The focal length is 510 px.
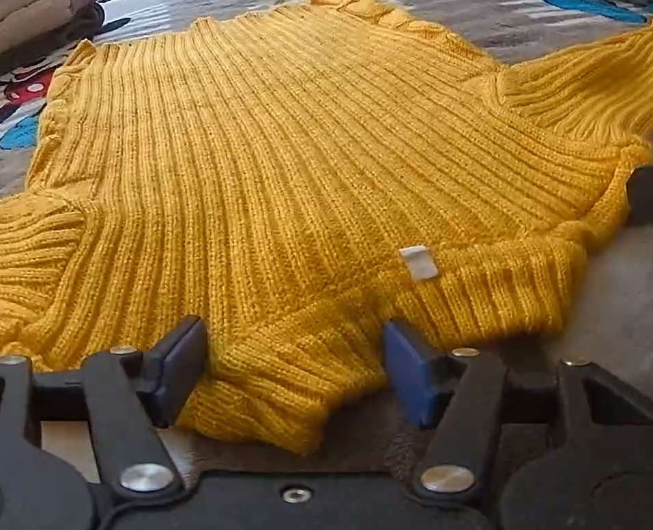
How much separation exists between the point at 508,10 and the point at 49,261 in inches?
16.80

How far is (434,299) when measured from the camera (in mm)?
160

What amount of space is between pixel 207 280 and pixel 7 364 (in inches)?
3.61

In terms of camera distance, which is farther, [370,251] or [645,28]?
[645,28]

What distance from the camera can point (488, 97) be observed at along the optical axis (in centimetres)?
24.9

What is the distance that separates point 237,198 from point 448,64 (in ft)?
0.552

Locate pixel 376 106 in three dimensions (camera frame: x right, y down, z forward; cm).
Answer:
(2.7, -8.2, 25.5)

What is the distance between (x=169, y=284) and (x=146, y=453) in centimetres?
10.8

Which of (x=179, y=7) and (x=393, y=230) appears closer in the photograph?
(x=393, y=230)

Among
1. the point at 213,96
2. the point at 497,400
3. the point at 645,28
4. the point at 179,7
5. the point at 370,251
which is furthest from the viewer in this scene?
the point at 179,7

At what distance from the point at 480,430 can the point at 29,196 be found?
22.0cm

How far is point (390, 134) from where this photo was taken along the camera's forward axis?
0.234m

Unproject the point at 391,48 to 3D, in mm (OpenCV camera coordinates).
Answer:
(45, -144, 316)

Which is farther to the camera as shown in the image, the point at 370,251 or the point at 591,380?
the point at 370,251

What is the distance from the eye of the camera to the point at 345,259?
6.78 inches

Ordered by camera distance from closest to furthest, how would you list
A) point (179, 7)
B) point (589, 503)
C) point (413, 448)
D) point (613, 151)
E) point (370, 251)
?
point (589, 503), point (413, 448), point (370, 251), point (613, 151), point (179, 7)

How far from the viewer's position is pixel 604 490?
0.056m

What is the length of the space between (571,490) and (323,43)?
1.098 ft

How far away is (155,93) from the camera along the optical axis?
0.951 ft

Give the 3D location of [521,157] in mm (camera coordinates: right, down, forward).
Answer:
(86, -45, 209)

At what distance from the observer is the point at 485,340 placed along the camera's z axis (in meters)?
0.154

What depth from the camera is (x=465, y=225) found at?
18.1cm

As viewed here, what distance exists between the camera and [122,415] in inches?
3.09
